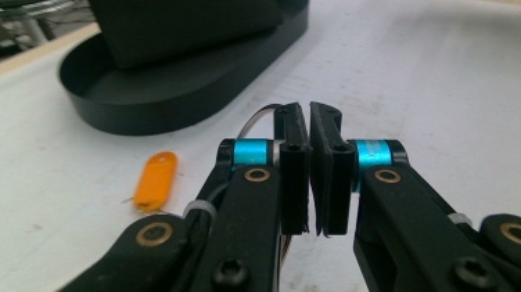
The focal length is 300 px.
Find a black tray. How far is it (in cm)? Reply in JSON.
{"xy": [130, 112], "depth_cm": 21.0}
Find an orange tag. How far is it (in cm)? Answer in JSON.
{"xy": [153, 191], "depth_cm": 18.4}
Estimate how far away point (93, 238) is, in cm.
16.5
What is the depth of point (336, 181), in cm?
8.0
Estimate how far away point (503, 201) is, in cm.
18.0
